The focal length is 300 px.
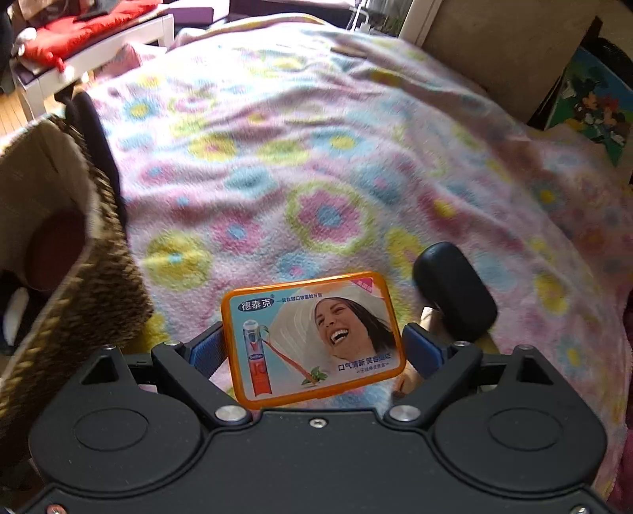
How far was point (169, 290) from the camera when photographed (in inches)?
7.79

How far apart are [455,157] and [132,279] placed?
385 millimetres

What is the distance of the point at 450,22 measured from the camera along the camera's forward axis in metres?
0.49

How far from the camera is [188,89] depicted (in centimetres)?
36.7

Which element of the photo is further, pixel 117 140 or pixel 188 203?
pixel 117 140

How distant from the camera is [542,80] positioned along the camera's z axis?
0.46m

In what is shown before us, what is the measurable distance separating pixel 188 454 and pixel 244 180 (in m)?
0.25

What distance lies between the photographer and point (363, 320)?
14.1cm

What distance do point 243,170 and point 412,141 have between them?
0.682 feet

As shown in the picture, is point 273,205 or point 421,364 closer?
point 421,364

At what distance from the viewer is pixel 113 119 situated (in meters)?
0.31

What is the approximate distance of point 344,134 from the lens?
0.32 metres

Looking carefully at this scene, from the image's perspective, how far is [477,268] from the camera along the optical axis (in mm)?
260

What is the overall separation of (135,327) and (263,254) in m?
0.11

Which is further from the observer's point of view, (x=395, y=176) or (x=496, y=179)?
(x=496, y=179)

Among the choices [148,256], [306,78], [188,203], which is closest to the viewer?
[148,256]

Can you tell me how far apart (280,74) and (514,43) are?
1.863 feet

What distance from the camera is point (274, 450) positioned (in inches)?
1.97

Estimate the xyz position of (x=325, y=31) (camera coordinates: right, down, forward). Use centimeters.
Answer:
(1.5, -52.8, 53.6)

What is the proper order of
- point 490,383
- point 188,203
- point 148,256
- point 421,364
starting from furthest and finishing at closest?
point 188,203, point 148,256, point 421,364, point 490,383

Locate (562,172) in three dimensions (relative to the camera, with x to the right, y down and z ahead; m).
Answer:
(0.437, -0.155, 0.380)

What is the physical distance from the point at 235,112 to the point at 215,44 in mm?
302

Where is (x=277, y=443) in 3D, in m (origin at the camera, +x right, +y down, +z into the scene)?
(-0.009, 0.038, 0.052)
